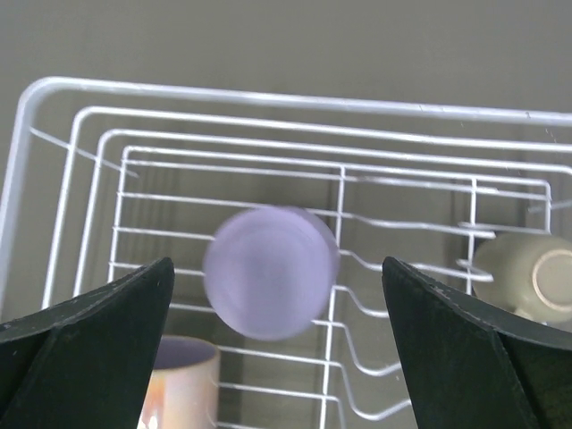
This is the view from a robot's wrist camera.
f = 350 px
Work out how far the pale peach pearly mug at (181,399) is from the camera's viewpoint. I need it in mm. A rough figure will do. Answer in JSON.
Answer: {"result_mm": 212}
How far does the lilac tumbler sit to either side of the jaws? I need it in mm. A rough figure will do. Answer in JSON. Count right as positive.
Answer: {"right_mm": -3}
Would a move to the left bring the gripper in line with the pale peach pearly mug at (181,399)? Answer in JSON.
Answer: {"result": true}
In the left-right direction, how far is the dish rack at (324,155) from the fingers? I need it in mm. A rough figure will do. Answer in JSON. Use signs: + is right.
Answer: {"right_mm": 40}
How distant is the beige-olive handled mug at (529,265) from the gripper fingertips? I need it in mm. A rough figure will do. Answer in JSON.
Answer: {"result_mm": 183}
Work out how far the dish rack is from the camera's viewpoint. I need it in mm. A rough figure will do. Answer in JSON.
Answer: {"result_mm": 319}
